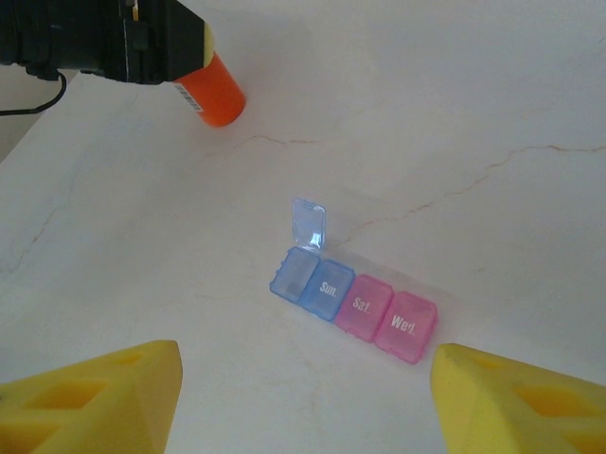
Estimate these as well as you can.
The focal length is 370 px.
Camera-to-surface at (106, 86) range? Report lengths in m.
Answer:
around 0.534 m
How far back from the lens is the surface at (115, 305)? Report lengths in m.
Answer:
around 0.348 m
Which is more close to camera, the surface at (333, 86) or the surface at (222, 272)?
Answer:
the surface at (222, 272)
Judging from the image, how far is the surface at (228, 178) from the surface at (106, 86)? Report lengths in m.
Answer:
around 0.311 m
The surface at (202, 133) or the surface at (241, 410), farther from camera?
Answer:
the surface at (202, 133)
